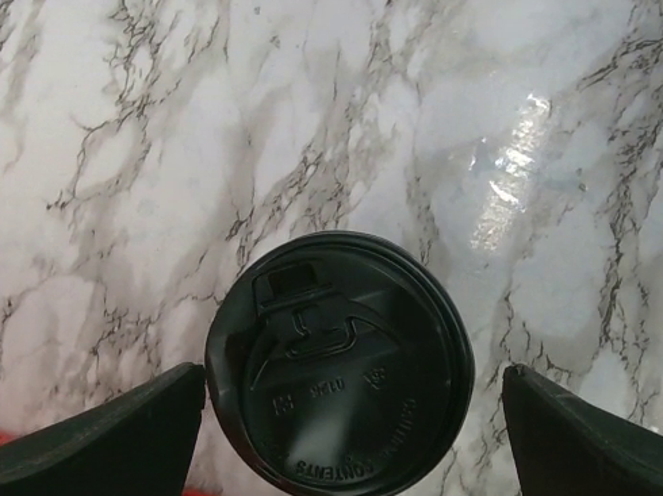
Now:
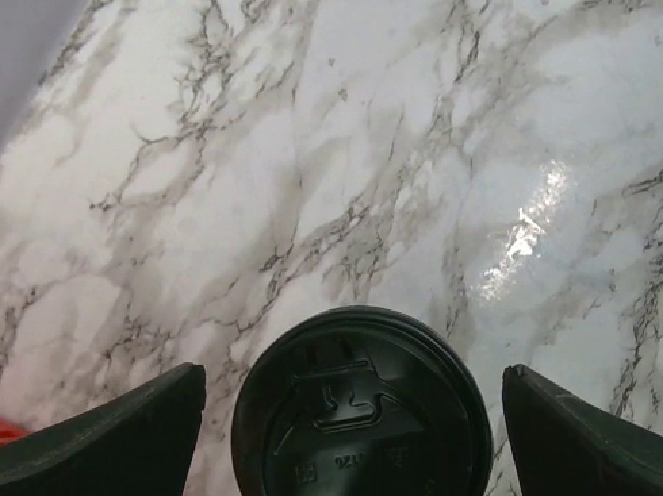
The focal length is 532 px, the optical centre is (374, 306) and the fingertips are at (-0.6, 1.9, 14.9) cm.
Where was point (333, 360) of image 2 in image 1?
[298, 286]
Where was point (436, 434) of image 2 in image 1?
[411, 352]
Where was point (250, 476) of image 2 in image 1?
[229, 414]
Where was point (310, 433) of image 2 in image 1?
[284, 363]
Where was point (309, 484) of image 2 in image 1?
[288, 415]
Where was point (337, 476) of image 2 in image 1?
[315, 404]
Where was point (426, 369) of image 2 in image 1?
[395, 285]
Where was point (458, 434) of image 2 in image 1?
[433, 349]
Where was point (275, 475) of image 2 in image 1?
[253, 410]
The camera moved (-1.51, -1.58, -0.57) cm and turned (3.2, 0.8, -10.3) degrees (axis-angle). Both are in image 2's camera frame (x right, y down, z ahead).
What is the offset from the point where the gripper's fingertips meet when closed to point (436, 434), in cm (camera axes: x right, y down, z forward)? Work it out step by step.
Same point in image 1: (411, 352)
Lens distortion: small
Corrected for the turn = (411, 352) rotated by (-3.2, -0.8, 10.3) degrees = (392, 387)
Parallax in y = 387 - 434 = -47 px
Pixels from centre = 387 - 306 = 81 px
Depth = (focal length * move down - pixels from centre * move ahead) / parallax = (532 * (-1.58) - 81 * (-0.57)) / (-47) = (-840.56 - (-46.17)) / (-47) = -794.39 / (-47) = 16.9 cm
Right of the camera = (x - centre x) * depth / focal length = (436 - 374) * 16.9 / 532 = 2.0 cm
Down from the camera = (y - centre y) * depth / focal length = (434 - 306) * 16.9 / 532 = 4.1 cm
Offset = (right, down, depth) - fingertips = (2.0, 4.1, 16.9) - (-0.6, 1.9, 14.9) = (2.6, 2.2, 2.0) cm
Would closing now pinch that exact spot? no
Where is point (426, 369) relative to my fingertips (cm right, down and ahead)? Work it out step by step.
Same point in image 1: (395, 285)
Lens distortion: small
Corrected for the turn = (395, 285) rotated by (-3.2, -0.8, 10.3) degrees = (388, 318)
Parallax in y = 318 - 369 = -51 px
Pixels from centre = 318 - 306 = 12 px
Depth = (focal length * move down - pixels from centre * move ahead) / parallax = (532 * (-1.58) - 12 * (-0.57)) / (-51) = (-840.56 - (-6.84)) / (-51) = -833.72 / (-51) = 16.3 cm
Right of the camera = (x - centre x) * depth / focal length = (426 - 374) * 16.3 / 532 = 1.6 cm
Down from the camera = (y - centre y) * depth / focal length = (369 - 306) * 16.3 / 532 = 1.9 cm
Offset = (right, down, depth) - fingertips = (1.6, 1.9, 16.3) - (-0.6, 1.9, 14.9) = (2.2, 0.0, 1.4) cm
Would closing now pinch that exact spot? maybe
